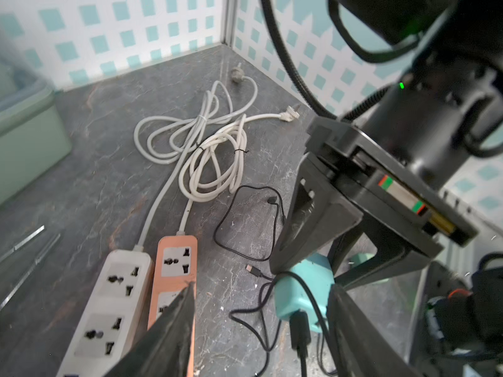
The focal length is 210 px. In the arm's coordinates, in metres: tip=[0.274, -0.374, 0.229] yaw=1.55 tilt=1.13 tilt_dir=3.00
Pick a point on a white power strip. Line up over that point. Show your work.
White power strip: pixel (104, 334)
Going straight down, the gripper lands at: (216, 334)
Gap right in the image ≈ -0.115 m
Gap up in the image ≈ -0.003 m
Image right, in the arm's axes = (cos(yaw), sin(yaw)) = (cos(1.55), sin(1.55)) = (0.021, 1.000)
Image up, in the arm's axes = (-sin(yaw), cos(yaw)) = (-1.000, 0.021)
Move = gap right · image right + gap up · image up = -0.115 · (0.021, 1.000) + (-0.003) · (-1.000, 0.021) = (0.001, -0.115) m
New position = tip + move = (0.274, -0.374) + (0.001, -0.115) = (0.275, -0.489) m
Length of the move = √(0.001² + (-0.115)²) = 0.115 m
Lined up before moving (within 0.02 m)? 0.115 ≥ 0.02, so no
